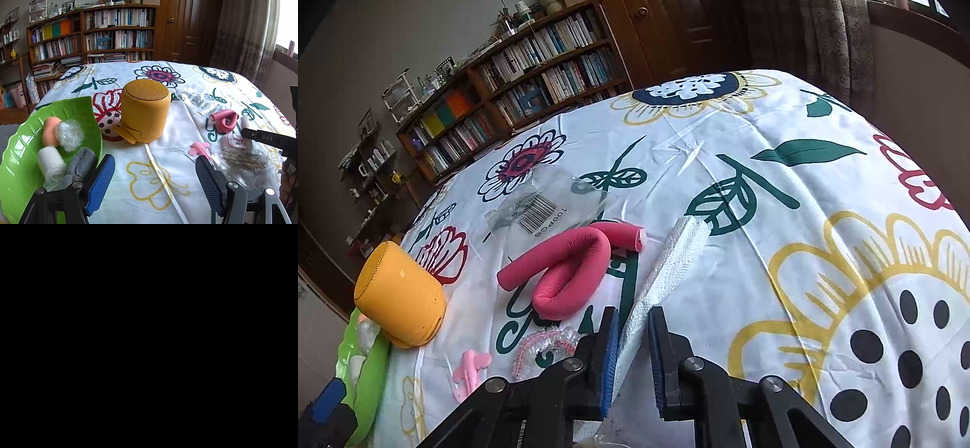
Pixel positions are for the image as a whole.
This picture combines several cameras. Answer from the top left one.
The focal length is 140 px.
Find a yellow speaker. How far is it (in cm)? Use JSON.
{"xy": [145, 110], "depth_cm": 17.4}
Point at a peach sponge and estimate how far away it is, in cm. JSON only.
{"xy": [50, 128], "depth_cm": 17.5}
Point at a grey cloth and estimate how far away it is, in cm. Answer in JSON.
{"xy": [79, 165], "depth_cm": 14.1}
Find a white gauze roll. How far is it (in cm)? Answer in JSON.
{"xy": [51, 165], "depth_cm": 13.0}
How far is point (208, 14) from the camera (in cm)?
136.4
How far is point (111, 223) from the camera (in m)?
0.124
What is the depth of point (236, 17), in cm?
104.0
